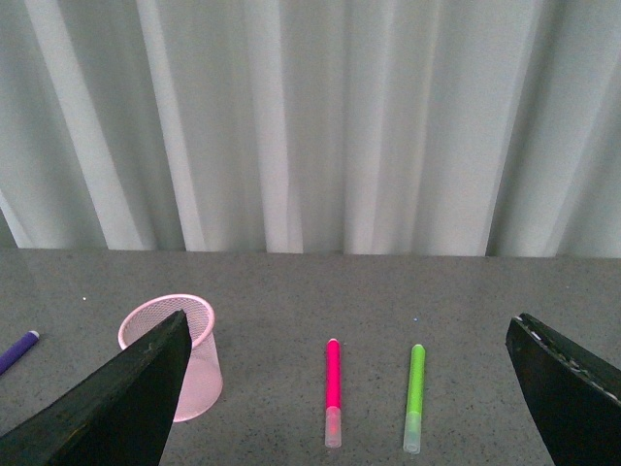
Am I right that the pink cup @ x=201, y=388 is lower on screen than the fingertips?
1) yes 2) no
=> 1)
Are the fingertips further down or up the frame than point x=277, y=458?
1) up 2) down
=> 1)
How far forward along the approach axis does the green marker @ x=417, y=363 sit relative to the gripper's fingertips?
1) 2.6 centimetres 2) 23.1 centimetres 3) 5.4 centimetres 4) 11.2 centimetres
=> 2)
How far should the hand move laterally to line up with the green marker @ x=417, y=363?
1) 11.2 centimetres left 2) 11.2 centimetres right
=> 2)
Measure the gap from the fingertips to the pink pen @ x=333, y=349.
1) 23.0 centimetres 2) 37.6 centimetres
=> 2)
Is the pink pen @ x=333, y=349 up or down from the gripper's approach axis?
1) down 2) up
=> 1)
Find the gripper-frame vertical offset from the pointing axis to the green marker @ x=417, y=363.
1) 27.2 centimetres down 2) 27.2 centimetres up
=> 1)
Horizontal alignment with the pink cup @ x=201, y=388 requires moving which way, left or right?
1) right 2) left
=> 2)
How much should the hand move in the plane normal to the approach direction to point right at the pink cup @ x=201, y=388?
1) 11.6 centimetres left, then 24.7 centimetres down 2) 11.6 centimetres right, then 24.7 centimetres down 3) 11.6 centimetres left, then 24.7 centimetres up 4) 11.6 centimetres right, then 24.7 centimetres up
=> 1)
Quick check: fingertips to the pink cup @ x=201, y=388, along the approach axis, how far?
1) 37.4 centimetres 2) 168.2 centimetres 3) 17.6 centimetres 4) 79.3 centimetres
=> 3)
